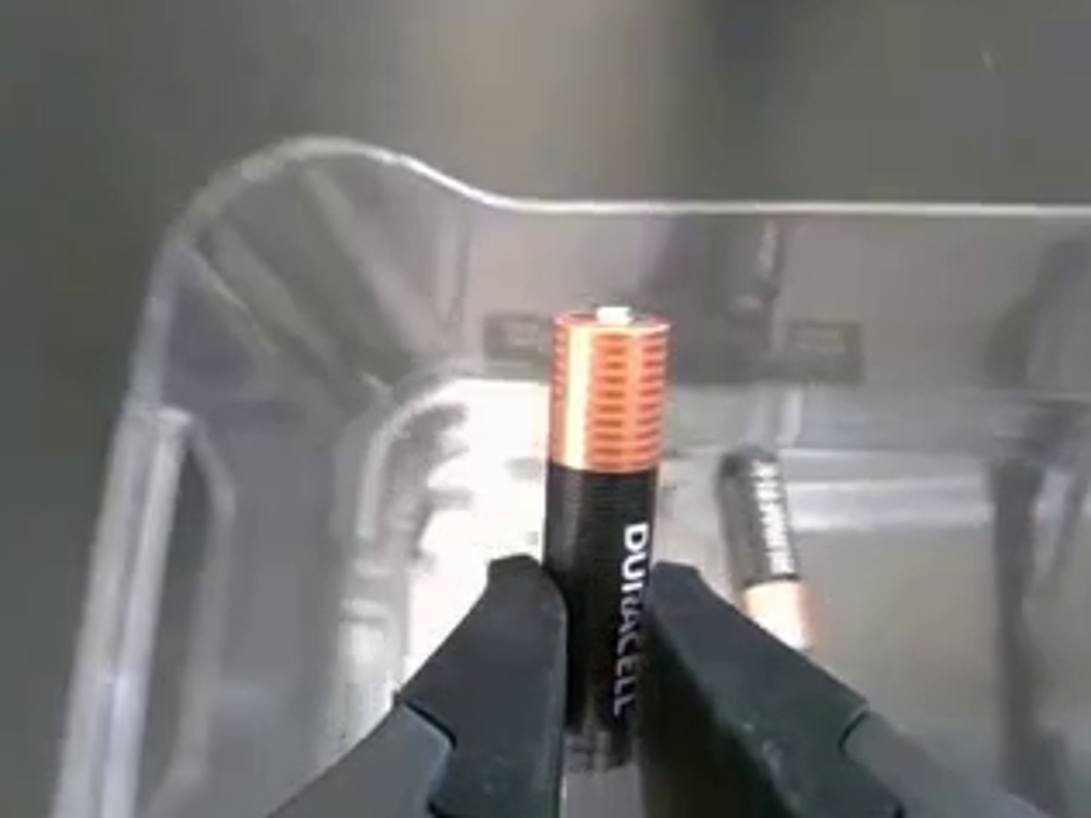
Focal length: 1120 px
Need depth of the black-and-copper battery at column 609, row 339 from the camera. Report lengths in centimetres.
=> 10.2 centimetres
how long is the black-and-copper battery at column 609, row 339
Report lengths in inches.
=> 1.7 inches
